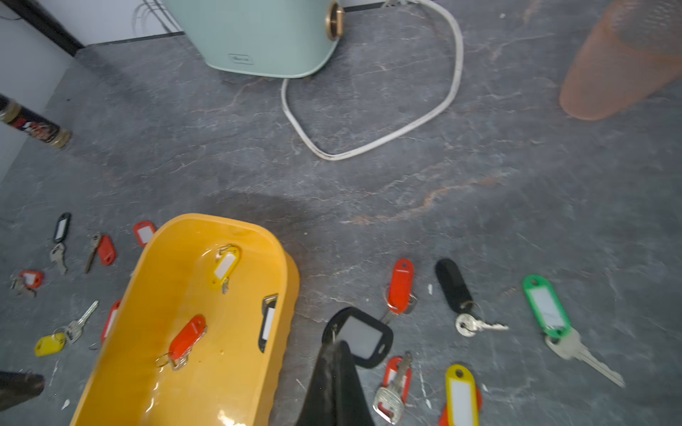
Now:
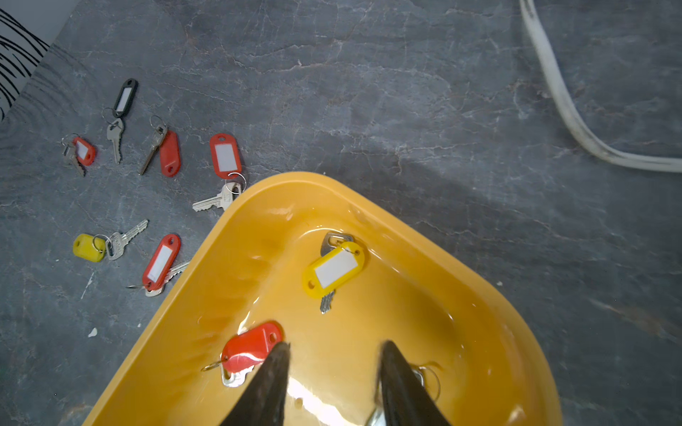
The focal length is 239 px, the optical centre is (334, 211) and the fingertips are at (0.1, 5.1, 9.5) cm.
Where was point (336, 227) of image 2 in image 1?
[221, 243]
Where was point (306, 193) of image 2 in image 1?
[195, 226]
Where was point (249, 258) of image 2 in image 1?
[170, 281]
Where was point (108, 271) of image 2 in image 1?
[70, 353]
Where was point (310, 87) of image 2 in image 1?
[192, 175]
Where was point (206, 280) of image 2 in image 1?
[142, 301]
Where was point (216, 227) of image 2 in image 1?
[139, 261]
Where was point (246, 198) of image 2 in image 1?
[155, 237]
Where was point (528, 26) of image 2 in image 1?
[285, 113]
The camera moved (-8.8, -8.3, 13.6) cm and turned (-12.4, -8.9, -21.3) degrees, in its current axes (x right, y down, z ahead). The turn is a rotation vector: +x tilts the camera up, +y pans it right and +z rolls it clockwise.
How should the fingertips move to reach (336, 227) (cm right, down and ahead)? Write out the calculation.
In image 1: (221, 243)
Lens distortion: small
With the camera's turn undone = (221, 243) rotated by (12.4, 8.9, 21.3) degrees = (268, 157)
Parallax in y = 157 - 227 = -70 px
Pixels from centre = 157 - 211 = -54 px
Depth = (focal length · move down - pixels from centre · move ahead) / parallax = (239 · (-8.3) - (-54) · 13.6) / (-70) = (-1983.7 - (-734.4)) / (-70) = -1249.3 / (-70) = 17.8 cm
Right of the camera = (x - centre x) · depth / focal length = (336 - 334) · 17.8 / 239 = 0.1 cm
Down from the camera = (y - centre y) · depth / focal length = (227 - 211) · 17.8 / 239 = 1.2 cm
From the fingertips = (right, down, depth) - fingertips = (0.1, 1.2, 17.8) - (0.1, 5.1, 9.5) = (0.0, -3.9, 8.3) cm
Between the fingers? no
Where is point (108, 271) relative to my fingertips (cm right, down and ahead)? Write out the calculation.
In image 1: (70, 353)
Lens distortion: small, but non-square pixels can throw off triangulation
Estimated depth ≈ 23.3 cm
Right of the camera ≈ -22.1 cm
Down from the camera ≈ 5.5 cm
From the fingertips = (right, down, depth) - fingertips = (-22.1, 5.5, 23.3) - (0.1, 5.1, 9.5) = (-22.2, 0.4, 13.8) cm
Between the fingers? no
